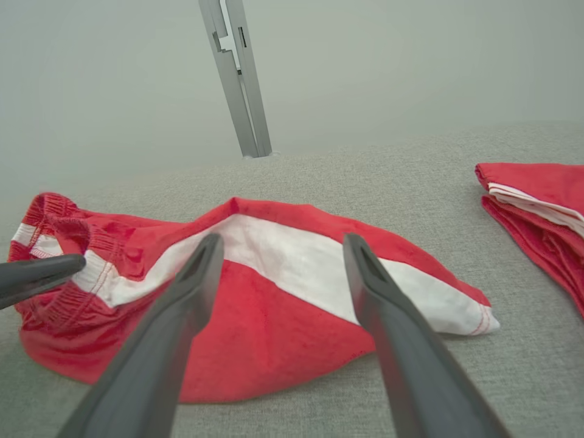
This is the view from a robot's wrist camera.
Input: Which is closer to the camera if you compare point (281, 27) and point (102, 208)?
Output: point (102, 208)
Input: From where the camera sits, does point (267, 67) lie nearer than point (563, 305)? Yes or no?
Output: no
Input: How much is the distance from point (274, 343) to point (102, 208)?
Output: 30.5 centimeters
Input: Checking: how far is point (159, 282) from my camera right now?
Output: 17.9 centimeters
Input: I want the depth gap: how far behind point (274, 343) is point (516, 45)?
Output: 40.9 centimeters
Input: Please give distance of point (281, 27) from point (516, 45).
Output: 43.9 centimeters
